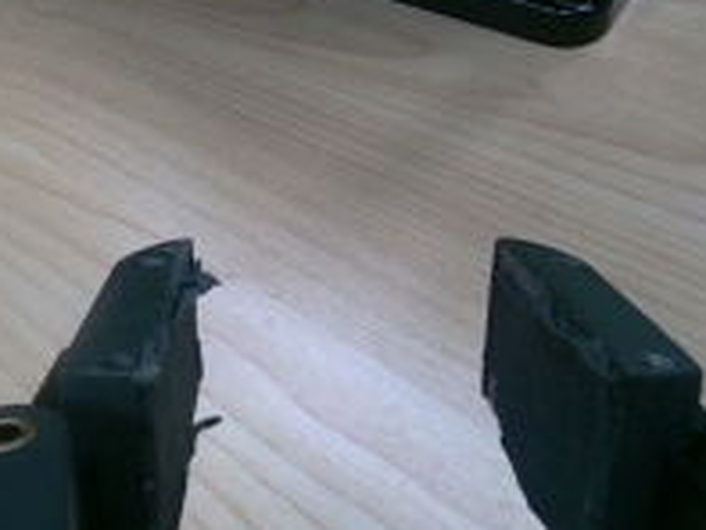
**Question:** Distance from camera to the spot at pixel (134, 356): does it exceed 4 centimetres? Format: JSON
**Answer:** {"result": true}

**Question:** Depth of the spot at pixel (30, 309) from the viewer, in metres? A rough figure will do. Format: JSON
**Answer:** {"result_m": 0.21}

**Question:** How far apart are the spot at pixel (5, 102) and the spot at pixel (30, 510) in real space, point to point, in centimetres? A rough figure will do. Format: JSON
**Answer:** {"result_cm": 23}

